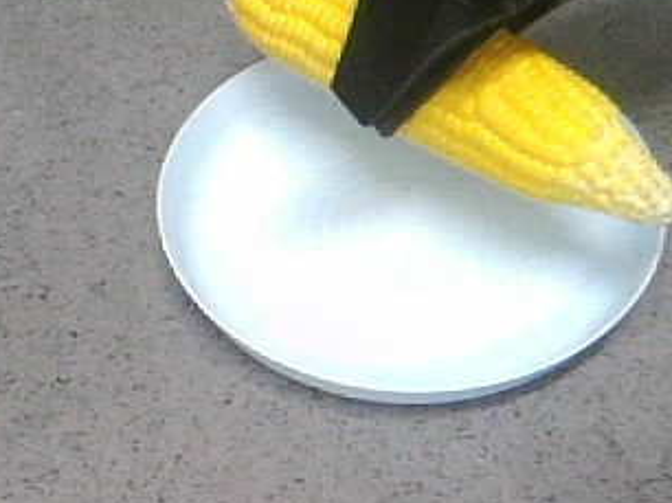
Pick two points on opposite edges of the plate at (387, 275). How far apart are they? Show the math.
Actual size: about 16.6 cm
Opposite edges: (163, 168), (585, 348)
Size in pixels = sqrt((585 - 163)^2 + (348 - 168)^2) = 459 px
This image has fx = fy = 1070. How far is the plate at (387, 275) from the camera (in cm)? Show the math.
Distance from the camera = focal length * actual size / size in pixels = 1070 * 16.6 / 459 = 38.7 cm
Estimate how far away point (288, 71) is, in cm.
44.2
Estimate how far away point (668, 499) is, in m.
0.337
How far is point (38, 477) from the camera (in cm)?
35.3
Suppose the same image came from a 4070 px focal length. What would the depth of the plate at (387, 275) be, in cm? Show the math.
Distance from the camera = focal length * actual size / size in pixels = 4070 * 16.6 / 459 = 147.2 cm
